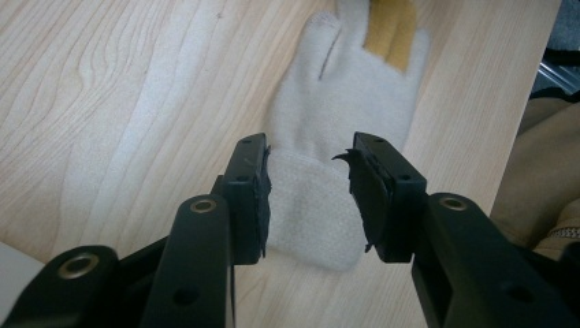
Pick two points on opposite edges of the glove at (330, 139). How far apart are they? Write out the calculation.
True size ≈ 14.3 cm
Edges: (288, 252), (365, 51)
Size in the image = sqrt((365 - 288)^2 + (252 - 51)^2) = 215 px
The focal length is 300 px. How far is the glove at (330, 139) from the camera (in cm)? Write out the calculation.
Distance from the camera = focal length * true size / size in the image = 300 * 14.3 / 215 = 20.0 cm
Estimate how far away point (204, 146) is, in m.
0.183
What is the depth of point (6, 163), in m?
0.161
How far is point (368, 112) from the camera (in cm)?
19.8
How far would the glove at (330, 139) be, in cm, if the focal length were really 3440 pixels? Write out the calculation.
Distance from the camera = focal length * true size / size in the image = 3440 * 14.3 / 215 = 228.8 cm
